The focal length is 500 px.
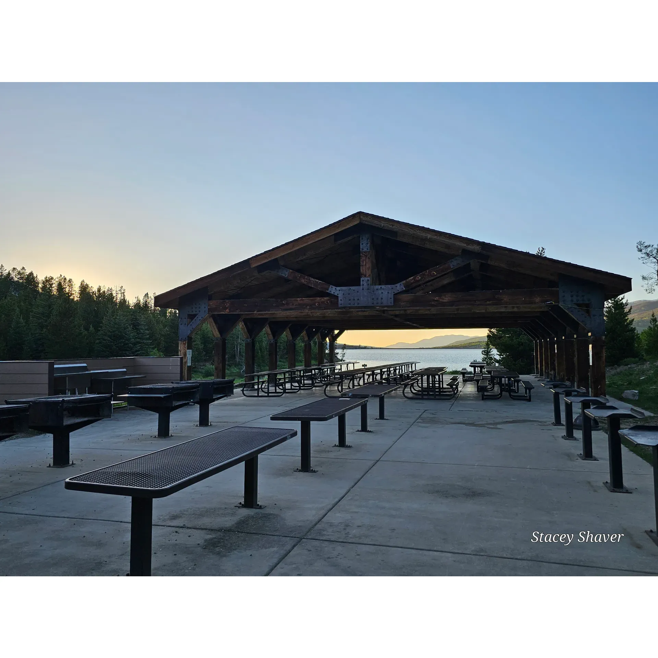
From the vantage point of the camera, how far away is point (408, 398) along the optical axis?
13.6 meters

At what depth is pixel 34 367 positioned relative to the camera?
914 centimetres

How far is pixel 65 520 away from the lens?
146 inches

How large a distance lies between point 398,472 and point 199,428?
167 inches

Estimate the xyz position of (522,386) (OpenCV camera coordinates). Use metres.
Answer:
(7.16, 2.12, 18.54)

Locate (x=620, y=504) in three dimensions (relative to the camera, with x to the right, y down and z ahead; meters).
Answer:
(2.38, 1.43, 4.10)

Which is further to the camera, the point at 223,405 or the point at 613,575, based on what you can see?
the point at 223,405

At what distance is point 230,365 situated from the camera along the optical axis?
2958 inches

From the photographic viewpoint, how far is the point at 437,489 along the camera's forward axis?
4.57 meters

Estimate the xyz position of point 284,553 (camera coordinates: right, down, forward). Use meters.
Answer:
(-0.27, 1.37, 3.05)

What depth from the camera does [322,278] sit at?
50.8ft

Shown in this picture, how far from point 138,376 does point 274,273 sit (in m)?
4.25

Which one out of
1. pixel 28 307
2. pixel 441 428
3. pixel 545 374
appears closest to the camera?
pixel 441 428

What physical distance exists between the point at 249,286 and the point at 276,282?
3.30ft

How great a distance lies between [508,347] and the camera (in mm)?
30871

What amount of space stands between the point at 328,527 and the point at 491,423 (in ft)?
19.9

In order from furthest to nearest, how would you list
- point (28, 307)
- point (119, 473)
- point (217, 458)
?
point (28, 307) > point (217, 458) > point (119, 473)

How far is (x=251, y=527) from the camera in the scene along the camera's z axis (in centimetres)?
354

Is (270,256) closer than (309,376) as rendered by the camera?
Yes

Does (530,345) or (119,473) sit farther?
(530,345)

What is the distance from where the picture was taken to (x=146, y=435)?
307 inches

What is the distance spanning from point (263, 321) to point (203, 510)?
14.1 metres

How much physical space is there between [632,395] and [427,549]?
39.2 ft
